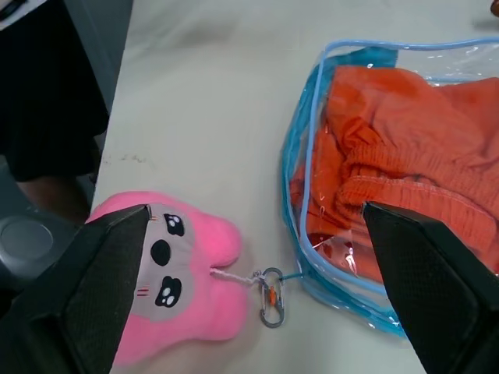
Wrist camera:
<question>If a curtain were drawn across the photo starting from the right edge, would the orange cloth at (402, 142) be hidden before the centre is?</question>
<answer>yes</answer>
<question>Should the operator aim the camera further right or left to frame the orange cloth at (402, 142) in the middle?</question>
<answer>right</answer>
